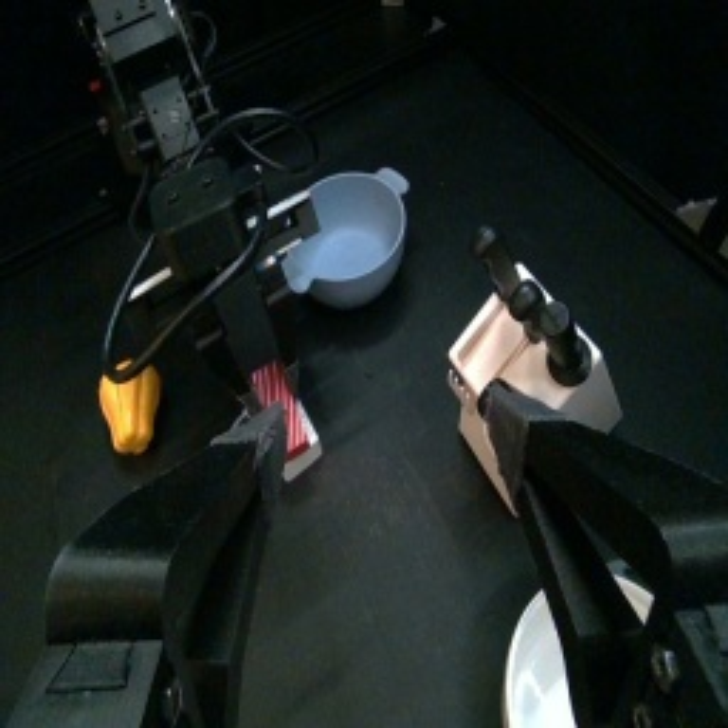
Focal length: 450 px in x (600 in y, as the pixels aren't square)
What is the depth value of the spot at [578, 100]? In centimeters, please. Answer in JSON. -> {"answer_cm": 70.3}
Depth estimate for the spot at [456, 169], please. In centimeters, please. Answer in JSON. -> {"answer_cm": 58.6}
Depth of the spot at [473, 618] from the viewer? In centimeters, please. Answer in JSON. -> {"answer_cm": 32.7}
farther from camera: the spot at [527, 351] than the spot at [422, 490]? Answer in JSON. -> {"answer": false}
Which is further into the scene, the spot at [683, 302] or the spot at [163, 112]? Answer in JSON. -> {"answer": "spot at [683, 302]"}
